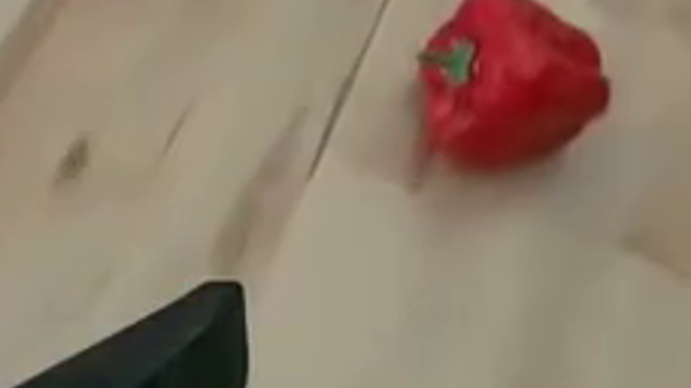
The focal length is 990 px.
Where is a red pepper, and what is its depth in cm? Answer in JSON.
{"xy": [507, 65], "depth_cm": 38.5}
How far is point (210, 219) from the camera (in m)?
0.375
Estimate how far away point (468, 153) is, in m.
0.404
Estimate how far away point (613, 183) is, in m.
0.437
